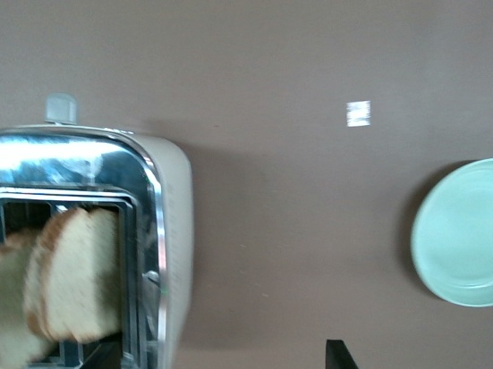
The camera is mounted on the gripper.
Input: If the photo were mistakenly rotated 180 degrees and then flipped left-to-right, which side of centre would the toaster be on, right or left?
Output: left
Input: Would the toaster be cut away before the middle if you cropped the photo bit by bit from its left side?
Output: yes
